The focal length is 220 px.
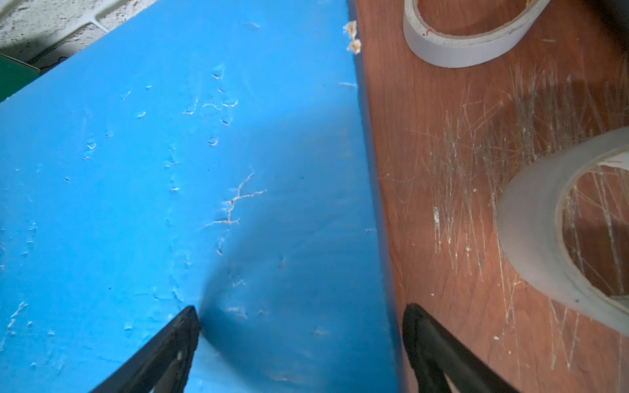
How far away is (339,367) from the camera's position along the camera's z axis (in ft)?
0.296

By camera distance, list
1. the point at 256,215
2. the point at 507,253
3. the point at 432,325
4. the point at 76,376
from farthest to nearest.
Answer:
1. the point at 507,253
2. the point at 76,376
3. the point at 256,215
4. the point at 432,325

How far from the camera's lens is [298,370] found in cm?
9.5

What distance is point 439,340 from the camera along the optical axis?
79mm

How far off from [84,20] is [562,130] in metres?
0.500

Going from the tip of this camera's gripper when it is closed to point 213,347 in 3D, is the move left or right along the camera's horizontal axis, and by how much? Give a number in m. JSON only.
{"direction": "left", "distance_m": 0.044}

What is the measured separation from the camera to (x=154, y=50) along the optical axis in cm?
13.6

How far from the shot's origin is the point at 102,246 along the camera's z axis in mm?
132

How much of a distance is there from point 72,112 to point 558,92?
1.113 feet

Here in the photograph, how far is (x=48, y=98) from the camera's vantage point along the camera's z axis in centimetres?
16.5

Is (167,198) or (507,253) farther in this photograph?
(507,253)

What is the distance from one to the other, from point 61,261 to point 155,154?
0.315ft

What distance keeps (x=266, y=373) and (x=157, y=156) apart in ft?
0.391

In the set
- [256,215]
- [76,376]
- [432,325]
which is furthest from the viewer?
[76,376]

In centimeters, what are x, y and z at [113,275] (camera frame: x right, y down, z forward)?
(-11.1, 4.4, 12.7)

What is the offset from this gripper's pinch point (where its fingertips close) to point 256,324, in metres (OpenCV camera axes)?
(-0.023, 0.006, 0.007)

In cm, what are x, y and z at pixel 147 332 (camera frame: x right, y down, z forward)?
(-8.3, 6.8, 11.5)

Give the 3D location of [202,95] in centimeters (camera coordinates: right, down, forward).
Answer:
(-5.6, -5.0, 12.0)

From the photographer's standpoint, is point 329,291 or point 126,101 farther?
point 126,101

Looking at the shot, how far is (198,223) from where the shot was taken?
4.44 inches

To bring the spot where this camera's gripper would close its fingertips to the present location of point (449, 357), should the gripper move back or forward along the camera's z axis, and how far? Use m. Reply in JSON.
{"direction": "back", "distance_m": 0.022}

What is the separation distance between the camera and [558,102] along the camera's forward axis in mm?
150

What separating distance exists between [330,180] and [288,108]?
0.037 meters

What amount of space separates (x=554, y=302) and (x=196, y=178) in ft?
0.755

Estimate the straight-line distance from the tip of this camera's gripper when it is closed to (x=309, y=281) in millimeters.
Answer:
15

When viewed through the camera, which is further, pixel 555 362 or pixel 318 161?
pixel 555 362

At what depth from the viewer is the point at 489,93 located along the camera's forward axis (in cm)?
16.5
